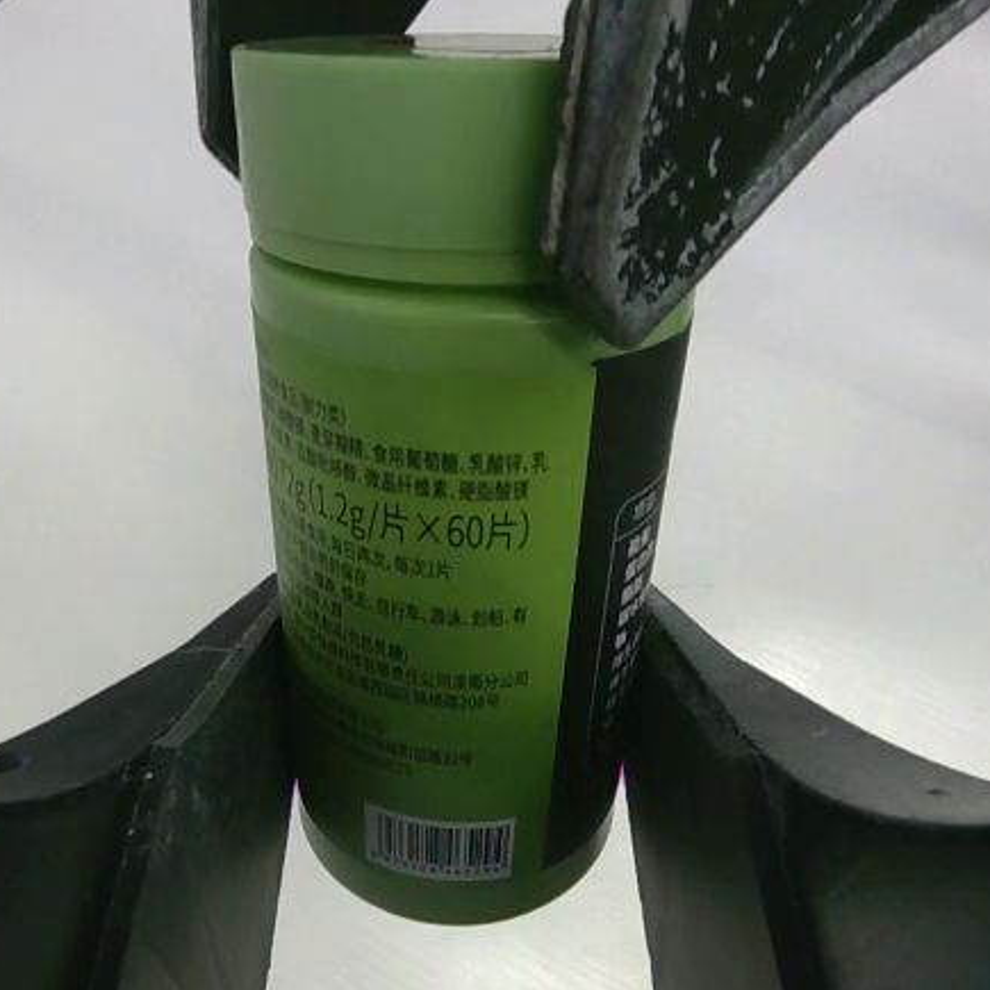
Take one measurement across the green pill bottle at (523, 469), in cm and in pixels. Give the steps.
True size ≈ 4.5 cm
Edges: (271, 491), (668, 457)
Apparent size = sqrt((668 - 271)^2 + (491 - 457)^2) = 398 px
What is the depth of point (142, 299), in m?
0.472
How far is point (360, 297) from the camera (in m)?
0.081
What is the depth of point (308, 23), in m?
0.109
